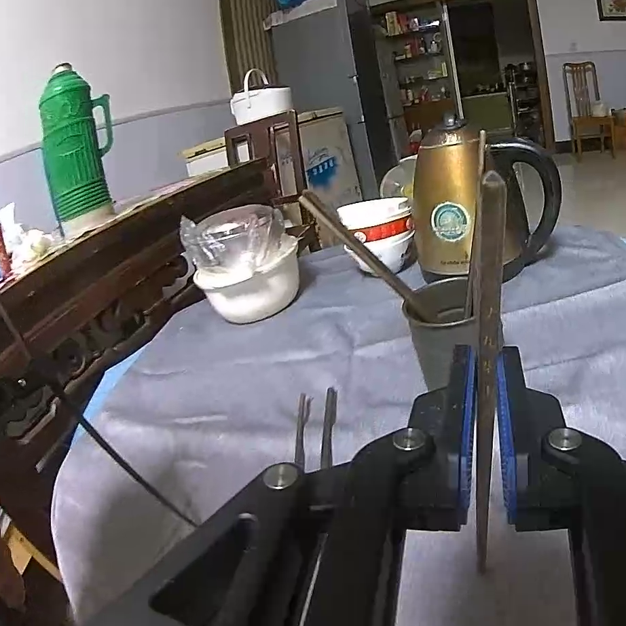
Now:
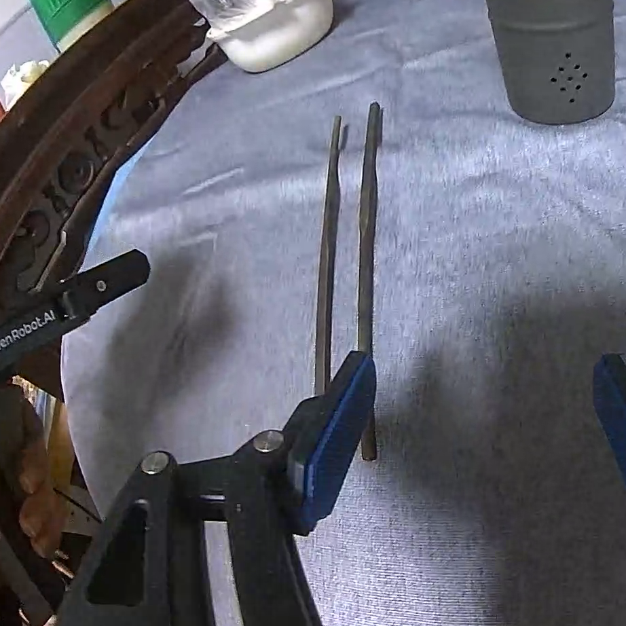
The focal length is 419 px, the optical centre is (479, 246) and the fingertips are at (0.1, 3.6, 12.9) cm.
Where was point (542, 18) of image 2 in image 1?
[447, 349]
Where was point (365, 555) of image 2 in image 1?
out of view
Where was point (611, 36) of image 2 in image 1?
[503, 353]
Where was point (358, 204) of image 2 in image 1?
[318, 468]
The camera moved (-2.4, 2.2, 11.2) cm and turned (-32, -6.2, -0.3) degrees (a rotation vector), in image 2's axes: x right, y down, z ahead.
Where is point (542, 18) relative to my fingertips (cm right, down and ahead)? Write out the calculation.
In image 1: (447, 349)
Lens distortion: too large to triangulate
Depth ≈ 19.8 cm
Right of the camera ≈ 3.3 cm
Down from the camera ≈ -12.2 cm
Offset = (right, down, depth) − fingertips = (3.3, -12.2, 19.8) − (0.1, 3.6, 12.9) = (3.2, -15.8, 6.9) cm
Between the fingers? no
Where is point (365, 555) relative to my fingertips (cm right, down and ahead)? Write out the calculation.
In image 1: out of view, so can't triangulate
Depth ≈ 13.1 cm
Right of the camera ≈ -4.6 cm
Down from the camera ≈ 12.5 cm
Offset = (right, down, depth) − fingertips = (-4.6, 12.5, 13.1) − (0.1, 3.6, 12.9) = (-4.7, 8.9, 0.2) cm
Between the fingers? no
